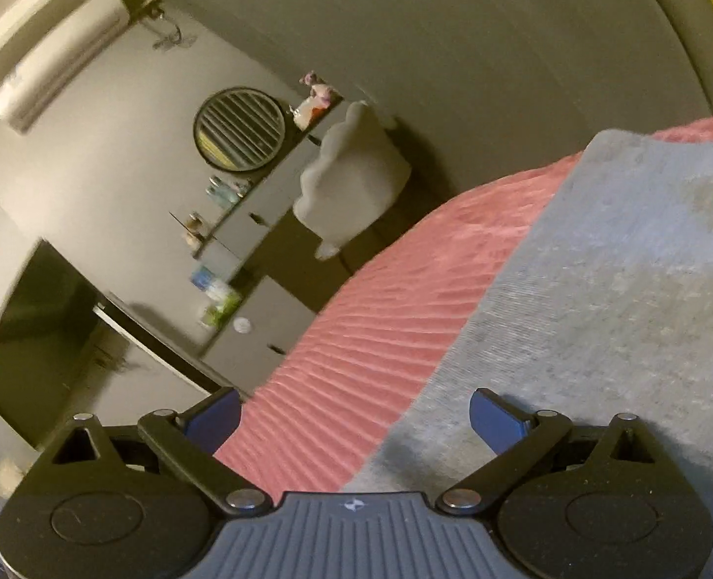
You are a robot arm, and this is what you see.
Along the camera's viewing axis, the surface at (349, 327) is 40 centimetres out.
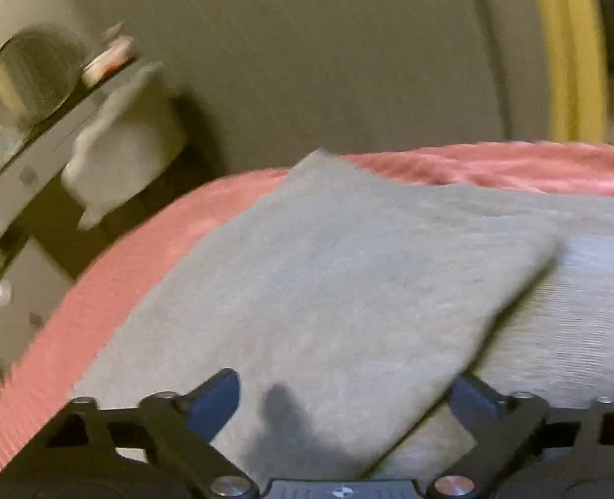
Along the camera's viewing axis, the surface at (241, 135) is 136 centimetres out.
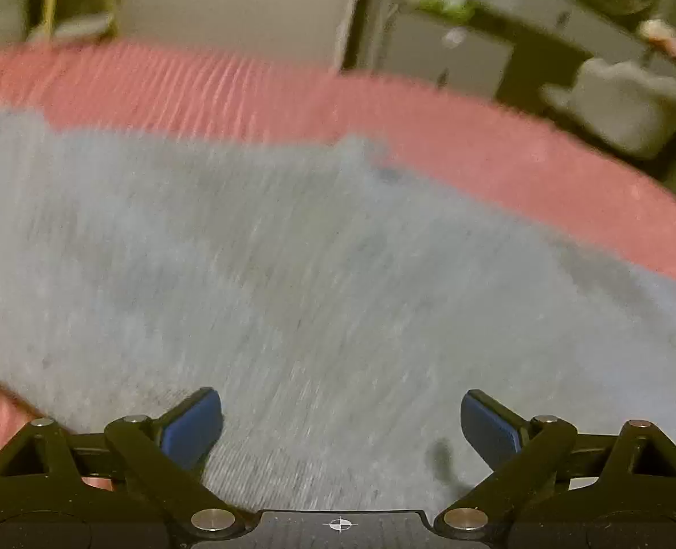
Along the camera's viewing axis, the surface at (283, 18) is 154 centimetres out.
